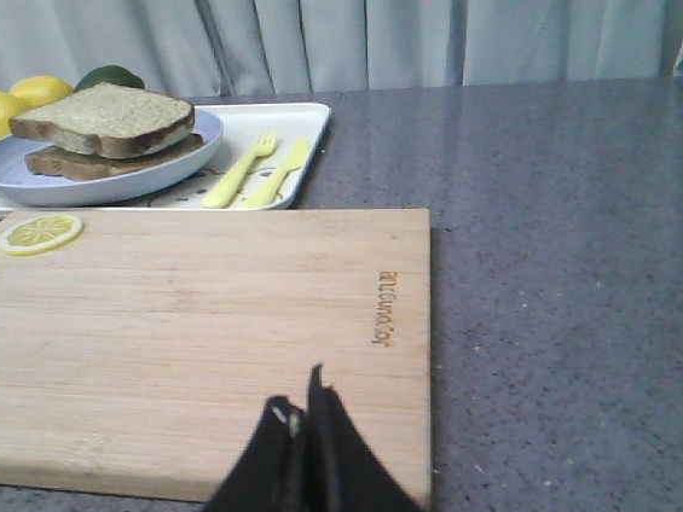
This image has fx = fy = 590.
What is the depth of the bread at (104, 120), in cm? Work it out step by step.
Physical span ≈ 15.0 cm
Endpoints: (35, 108), (188, 135)
Span in pixels = √((188 − 35)² + (135 − 108)²) = 155 px
Distance = focal length × physical span / span in pixels = 590 × 15.0 / 155 = 57.1 cm
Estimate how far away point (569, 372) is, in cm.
29.7
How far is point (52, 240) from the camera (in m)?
0.427
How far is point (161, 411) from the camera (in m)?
0.278
